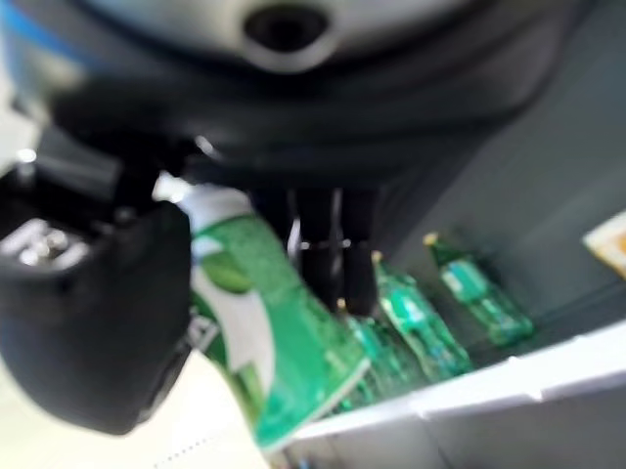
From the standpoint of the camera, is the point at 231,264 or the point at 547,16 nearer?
the point at 547,16

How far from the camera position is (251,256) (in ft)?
0.307

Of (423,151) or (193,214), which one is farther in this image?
(193,214)

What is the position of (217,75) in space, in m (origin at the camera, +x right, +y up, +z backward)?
(-0.016, 0.028, -0.049)

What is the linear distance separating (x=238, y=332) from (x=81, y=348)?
0.038 meters

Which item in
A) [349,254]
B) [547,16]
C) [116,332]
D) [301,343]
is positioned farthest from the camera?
[349,254]

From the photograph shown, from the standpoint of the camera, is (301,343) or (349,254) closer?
(301,343)

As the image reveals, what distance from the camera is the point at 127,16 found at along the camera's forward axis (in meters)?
0.041

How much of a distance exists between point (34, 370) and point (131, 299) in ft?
0.088

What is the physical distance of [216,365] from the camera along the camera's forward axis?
89 mm

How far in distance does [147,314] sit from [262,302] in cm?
3.2

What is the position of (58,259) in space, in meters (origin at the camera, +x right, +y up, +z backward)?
(-0.047, -0.003, -0.054)

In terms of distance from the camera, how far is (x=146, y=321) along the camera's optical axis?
6.7cm

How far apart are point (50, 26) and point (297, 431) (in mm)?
100

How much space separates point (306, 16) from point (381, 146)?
0.030m

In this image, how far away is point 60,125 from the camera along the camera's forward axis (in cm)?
5.6

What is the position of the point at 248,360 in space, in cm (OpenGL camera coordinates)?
(-1.9, -3.4, -8.7)

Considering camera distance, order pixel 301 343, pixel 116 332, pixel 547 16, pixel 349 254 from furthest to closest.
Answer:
pixel 349 254, pixel 301 343, pixel 116 332, pixel 547 16

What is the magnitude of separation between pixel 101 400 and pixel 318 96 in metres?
0.082

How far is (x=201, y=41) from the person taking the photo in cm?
4.3

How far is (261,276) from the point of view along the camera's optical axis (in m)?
0.093

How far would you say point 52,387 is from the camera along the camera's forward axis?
66 mm

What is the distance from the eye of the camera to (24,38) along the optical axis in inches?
1.59
